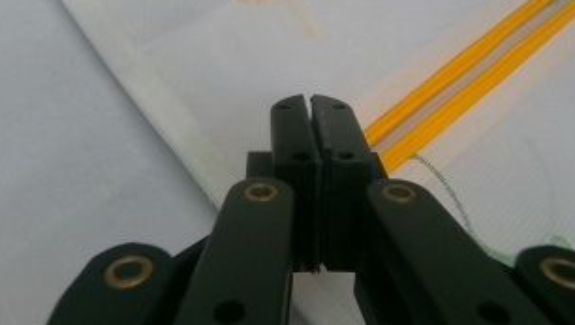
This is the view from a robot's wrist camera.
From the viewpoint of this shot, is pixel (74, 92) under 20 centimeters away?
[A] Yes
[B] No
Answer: [A] Yes
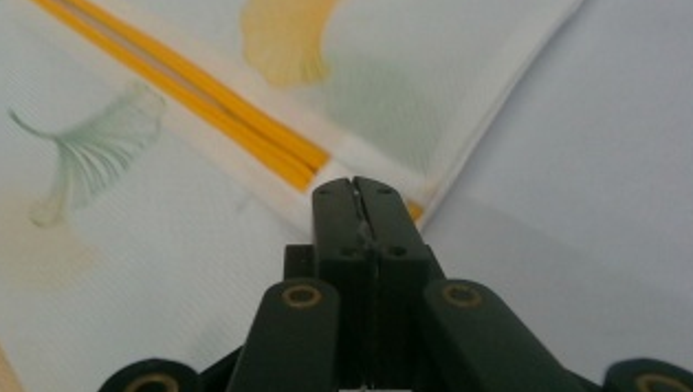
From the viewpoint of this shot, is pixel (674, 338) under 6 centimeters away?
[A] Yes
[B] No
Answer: [B] No
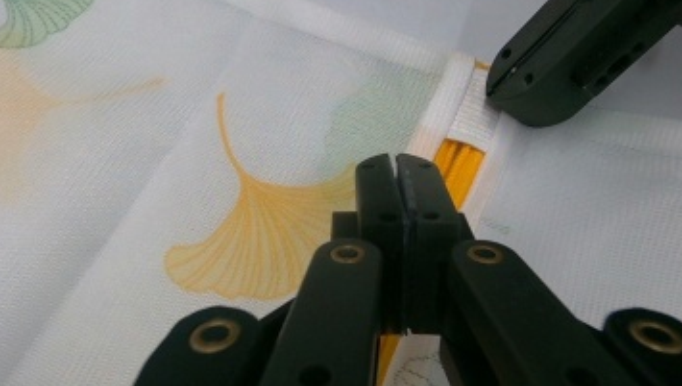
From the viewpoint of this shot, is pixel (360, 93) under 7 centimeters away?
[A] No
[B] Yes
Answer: [A] No
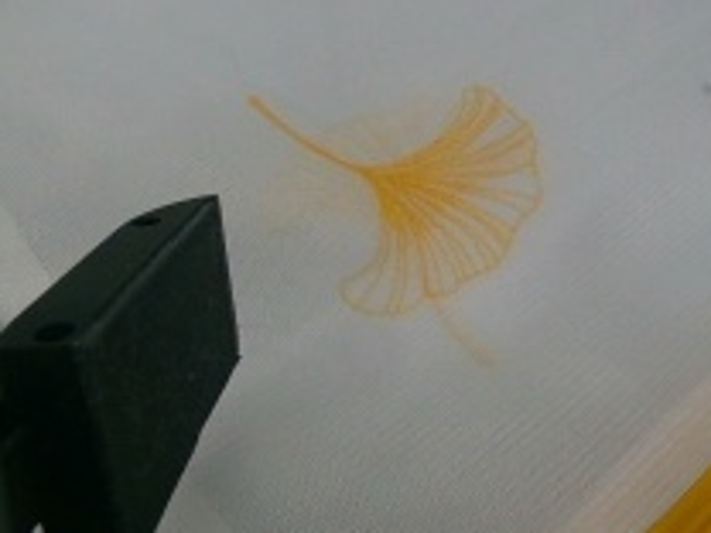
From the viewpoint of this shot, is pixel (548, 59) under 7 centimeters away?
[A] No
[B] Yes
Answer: [A] No
